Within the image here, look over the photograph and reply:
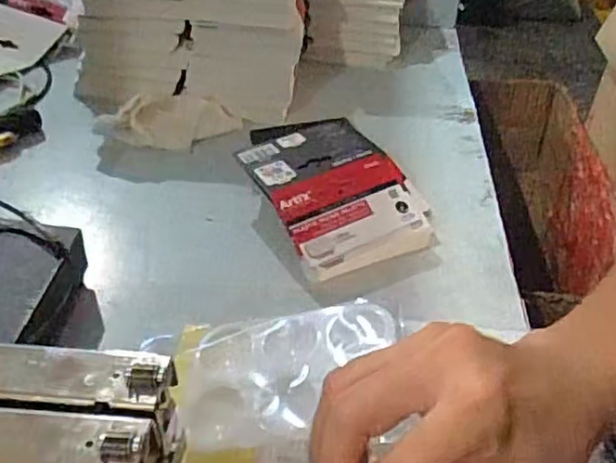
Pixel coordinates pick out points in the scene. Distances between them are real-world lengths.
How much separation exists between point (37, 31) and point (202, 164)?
1.033ft

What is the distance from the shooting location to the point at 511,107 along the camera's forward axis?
0.942 meters

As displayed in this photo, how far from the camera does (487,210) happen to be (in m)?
0.541

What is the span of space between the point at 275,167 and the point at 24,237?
0.184 m

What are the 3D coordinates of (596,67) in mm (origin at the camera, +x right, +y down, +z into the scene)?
(952, -540, 2052)

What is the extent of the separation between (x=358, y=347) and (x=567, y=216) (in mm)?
543

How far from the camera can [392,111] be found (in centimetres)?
66.7

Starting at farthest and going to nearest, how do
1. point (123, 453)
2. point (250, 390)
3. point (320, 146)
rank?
point (320, 146), point (250, 390), point (123, 453)

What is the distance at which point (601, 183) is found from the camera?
2.363 ft

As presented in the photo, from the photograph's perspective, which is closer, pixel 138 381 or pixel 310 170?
pixel 138 381

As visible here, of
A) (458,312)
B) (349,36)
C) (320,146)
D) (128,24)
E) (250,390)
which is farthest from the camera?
(349,36)

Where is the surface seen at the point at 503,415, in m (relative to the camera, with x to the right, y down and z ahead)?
(0.068, 0.064, 0.229)

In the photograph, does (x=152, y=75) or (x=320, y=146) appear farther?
(x=152, y=75)

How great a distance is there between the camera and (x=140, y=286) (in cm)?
45.8

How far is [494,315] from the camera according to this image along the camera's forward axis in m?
0.465

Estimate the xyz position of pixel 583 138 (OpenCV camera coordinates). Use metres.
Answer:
(0.342, -0.115, 0.782)

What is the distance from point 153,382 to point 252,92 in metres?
0.406

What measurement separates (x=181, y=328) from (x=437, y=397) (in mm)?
234

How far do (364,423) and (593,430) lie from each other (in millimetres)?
90

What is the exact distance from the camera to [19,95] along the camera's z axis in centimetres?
64.4

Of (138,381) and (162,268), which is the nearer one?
(138,381)

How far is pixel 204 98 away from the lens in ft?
1.975

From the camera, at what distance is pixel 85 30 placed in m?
0.598
